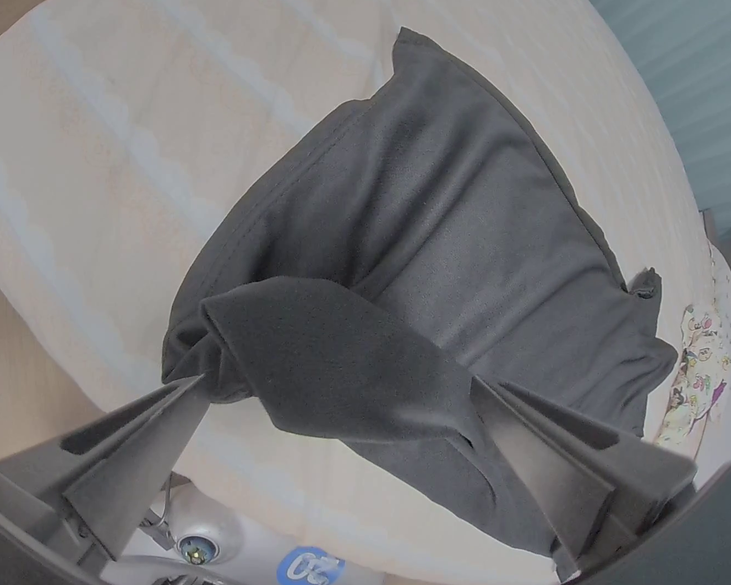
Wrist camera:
The camera's distance to point (102,135) comes out to 0.095m.
From where the picture was taken, point (543,49) is about 0.269m away.
Of the two, point (455,285) and point (181,293), the one nearest the camera is point (181,293).
The camera sees point (435,241) at a depth of 0.172m.
In this image, the depth of point (290,485) is roughly 0.138m.
